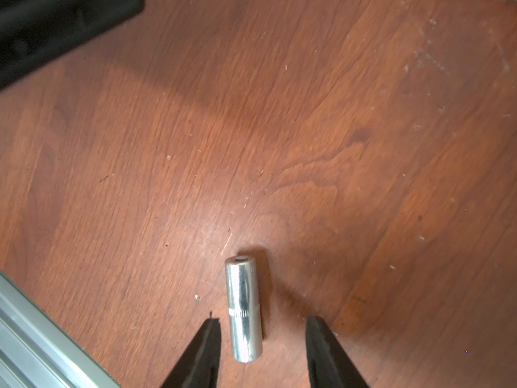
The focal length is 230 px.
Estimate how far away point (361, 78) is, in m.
0.114
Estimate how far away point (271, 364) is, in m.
0.129
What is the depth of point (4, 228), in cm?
18.6
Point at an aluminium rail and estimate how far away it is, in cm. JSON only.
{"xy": [19, 337], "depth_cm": 18.8}
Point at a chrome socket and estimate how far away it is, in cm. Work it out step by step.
Pixel: (244, 308)
Edges: (228, 310), (259, 307)
Size in pixels = sqrt((259 - 228)**2 + (310 - 307)**2) = 31 px
Actual size ~ 1.6 cm
Distance = focal length * actual size / size in pixels = 230 * 1.6 / 31 = 11.9 cm
